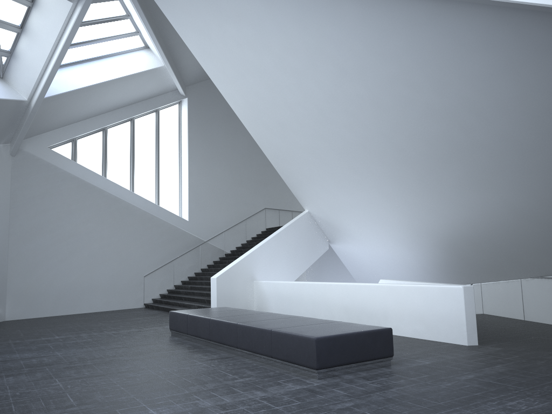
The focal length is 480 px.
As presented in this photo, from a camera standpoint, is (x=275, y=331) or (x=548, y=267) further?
(x=548, y=267)

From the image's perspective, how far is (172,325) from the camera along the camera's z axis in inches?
438

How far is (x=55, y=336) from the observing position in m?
11.7

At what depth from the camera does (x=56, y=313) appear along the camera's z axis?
17.1 meters

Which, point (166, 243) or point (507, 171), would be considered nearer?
point (507, 171)

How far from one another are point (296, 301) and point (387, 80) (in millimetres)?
6746

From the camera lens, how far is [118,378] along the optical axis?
6.99 m

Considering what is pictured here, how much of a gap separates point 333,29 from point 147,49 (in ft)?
40.5

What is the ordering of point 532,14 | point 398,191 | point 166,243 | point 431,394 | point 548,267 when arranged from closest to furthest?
point 431,394
point 532,14
point 548,267
point 398,191
point 166,243

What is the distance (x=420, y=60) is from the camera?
8.52 meters

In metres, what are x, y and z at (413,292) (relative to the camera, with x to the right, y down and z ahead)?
(2.86, 1.79, 9.96)

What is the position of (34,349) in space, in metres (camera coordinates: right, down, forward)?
(-4.97, 2.93, 9.86)

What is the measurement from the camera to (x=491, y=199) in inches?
411

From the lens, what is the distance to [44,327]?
44.7 ft

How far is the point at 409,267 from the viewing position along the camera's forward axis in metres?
16.8

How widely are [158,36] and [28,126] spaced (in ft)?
17.6

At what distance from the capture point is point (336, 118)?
12030 millimetres

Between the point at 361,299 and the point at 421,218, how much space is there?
342cm

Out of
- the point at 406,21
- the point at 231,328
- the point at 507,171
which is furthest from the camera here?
the point at 507,171

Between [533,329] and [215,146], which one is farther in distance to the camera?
[215,146]

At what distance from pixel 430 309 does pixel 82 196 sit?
13.9 metres

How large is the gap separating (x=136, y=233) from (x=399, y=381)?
15.5 metres

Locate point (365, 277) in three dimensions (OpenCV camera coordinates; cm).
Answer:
(399, 317, 2138)
